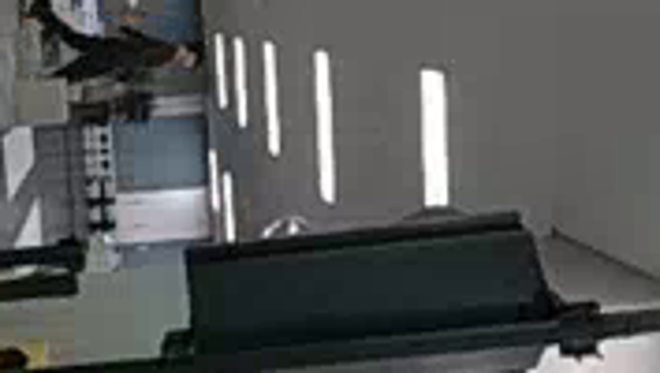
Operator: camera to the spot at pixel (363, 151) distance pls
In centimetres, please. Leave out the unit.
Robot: 582.1
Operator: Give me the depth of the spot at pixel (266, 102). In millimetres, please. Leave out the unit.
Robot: 9230
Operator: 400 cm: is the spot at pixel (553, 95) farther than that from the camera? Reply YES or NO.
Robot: NO
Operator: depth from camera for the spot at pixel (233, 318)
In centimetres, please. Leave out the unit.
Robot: 163.5
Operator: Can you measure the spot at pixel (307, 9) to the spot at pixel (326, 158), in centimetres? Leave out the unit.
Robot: 136.9
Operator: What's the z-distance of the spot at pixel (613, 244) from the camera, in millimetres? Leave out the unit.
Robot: 3046
